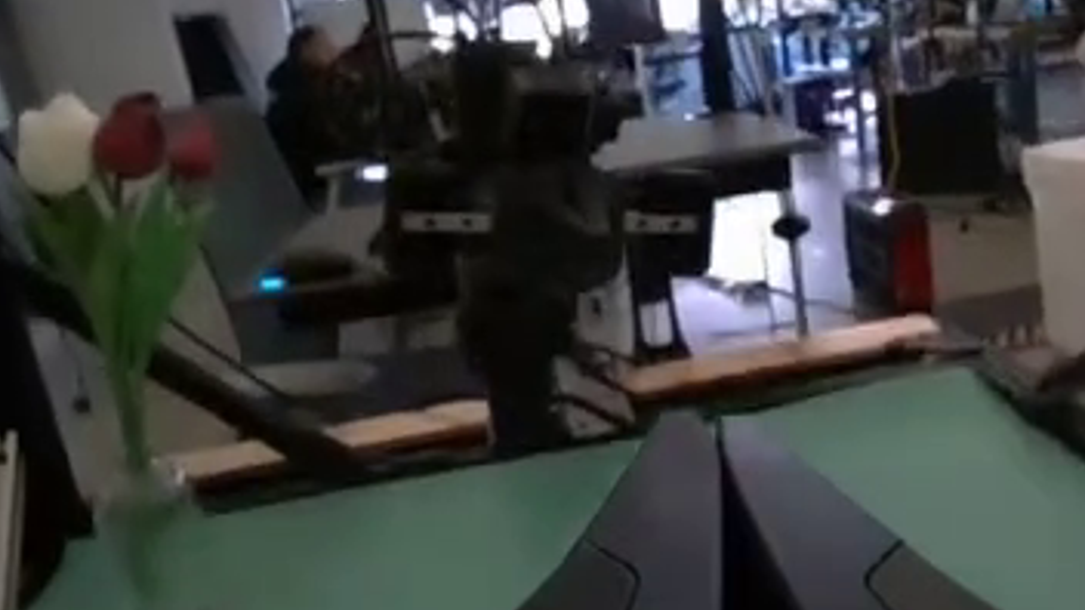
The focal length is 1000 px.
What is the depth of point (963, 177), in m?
5.007
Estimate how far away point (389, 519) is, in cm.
72.2
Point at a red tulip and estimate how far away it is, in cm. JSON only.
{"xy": [127, 146], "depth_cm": 53.1}
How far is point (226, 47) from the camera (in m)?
5.159
